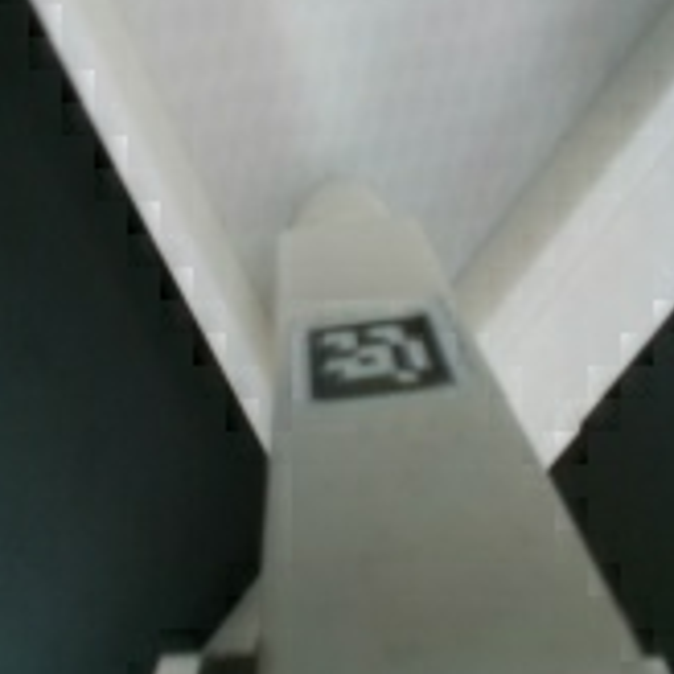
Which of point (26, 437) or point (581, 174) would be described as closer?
point (581, 174)

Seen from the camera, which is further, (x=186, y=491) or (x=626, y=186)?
(x=186, y=491)

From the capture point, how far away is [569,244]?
0.154m

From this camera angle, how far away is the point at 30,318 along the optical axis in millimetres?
178

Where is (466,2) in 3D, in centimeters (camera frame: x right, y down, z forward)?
(3.4, -4.9, 16.8)

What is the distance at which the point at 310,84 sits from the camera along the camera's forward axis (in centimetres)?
17.0

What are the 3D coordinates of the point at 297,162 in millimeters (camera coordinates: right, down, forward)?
(-10, -26, 173)

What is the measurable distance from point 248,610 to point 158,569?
28 mm

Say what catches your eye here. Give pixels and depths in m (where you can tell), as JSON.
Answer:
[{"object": "tabletop", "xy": [43, 425], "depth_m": 0.184}, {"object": "leg", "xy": [392, 523]}]

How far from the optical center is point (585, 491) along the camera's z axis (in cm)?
19.7

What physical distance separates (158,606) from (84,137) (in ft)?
0.259

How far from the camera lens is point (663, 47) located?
16.0 cm

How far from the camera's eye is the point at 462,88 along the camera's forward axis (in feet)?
0.563

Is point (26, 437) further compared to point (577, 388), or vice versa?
point (26, 437)

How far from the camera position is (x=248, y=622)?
190mm

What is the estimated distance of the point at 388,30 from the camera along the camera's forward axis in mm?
168

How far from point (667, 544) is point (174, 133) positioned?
0.540ft

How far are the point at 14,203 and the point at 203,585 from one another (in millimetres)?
79
